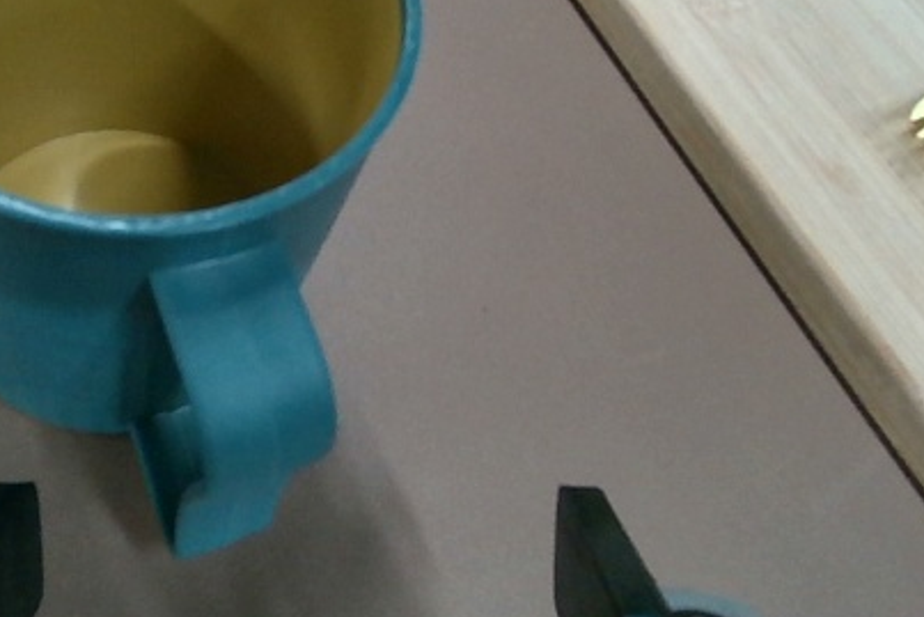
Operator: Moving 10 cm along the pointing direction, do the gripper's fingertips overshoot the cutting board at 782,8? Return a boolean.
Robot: False
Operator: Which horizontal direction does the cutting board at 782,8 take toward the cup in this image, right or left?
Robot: left
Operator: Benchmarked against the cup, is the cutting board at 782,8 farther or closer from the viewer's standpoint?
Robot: farther
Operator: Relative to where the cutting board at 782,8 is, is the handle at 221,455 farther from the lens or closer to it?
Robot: closer
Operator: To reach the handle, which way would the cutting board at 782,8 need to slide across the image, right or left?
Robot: left
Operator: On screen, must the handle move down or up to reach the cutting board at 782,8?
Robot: up
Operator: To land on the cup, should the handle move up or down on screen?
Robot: up
